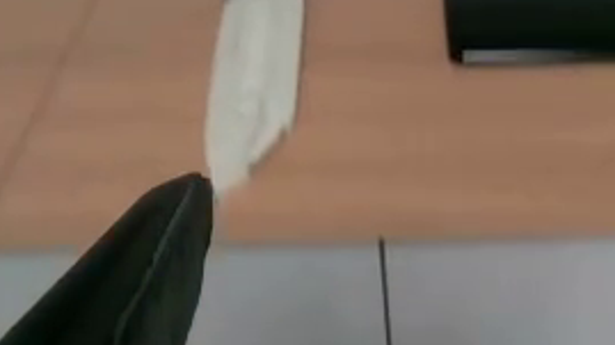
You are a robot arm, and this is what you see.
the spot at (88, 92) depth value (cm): 33.4
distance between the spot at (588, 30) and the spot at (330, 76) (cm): 11.9
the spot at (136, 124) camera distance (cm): 31.8
